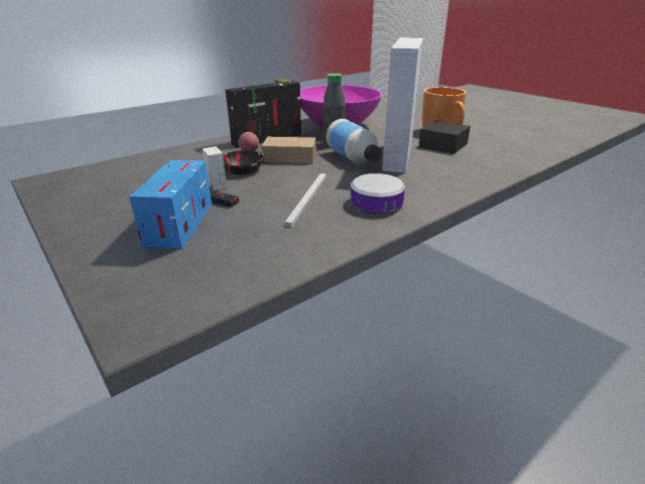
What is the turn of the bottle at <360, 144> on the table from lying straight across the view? 64 degrees
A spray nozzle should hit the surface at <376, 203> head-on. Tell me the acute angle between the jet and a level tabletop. 0 degrees
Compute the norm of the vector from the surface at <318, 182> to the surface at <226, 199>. 7 inches
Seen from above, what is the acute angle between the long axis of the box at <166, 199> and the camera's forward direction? 5 degrees
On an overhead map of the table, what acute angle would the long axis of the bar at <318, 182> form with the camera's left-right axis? 75 degrees
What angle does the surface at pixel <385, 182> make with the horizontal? 0 degrees
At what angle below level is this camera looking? 31 degrees
